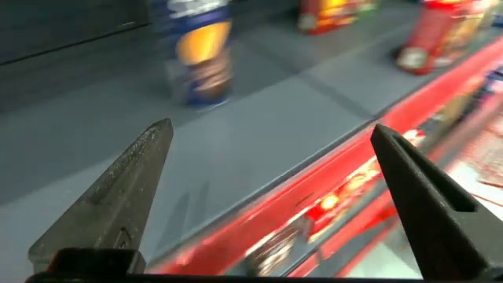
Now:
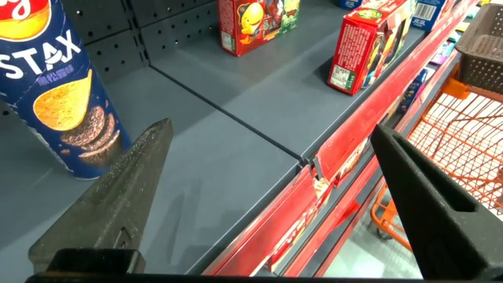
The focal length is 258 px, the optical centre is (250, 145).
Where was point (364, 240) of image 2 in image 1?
[398, 247]
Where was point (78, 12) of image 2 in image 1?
out of view
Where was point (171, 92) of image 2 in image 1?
[257, 57]
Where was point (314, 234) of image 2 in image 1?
[354, 220]
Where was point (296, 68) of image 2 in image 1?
[369, 50]
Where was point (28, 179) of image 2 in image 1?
[150, 106]
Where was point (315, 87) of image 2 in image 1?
[386, 67]
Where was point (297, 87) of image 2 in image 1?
[369, 65]
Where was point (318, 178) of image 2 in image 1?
hidden
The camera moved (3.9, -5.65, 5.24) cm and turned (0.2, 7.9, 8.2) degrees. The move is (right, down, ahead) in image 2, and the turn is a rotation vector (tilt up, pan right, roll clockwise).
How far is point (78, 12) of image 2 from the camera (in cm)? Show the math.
Same point in image 1: out of view, so can't triangulate
Estimated depth ≈ 28.1 cm
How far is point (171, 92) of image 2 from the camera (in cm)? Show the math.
Same point in image 1: (257, 57)
Lens distortion: small
Without the rotation = (257, 57) rotated by (-0.2, -7.9, -8.2) degrees = (209, 60)
Shift in x = 209 − 171 = 38 px
Pixels from centre = 209 − 250 = -41 px
Depth = (focal length × move right − pixels from centre × move ahead) / shift = (258 × 3.9 − (-41) × 5.24) / 38 = (1006.2 − (-214.84)) / 38 = 1221.04 / 38 = 32.1 cm
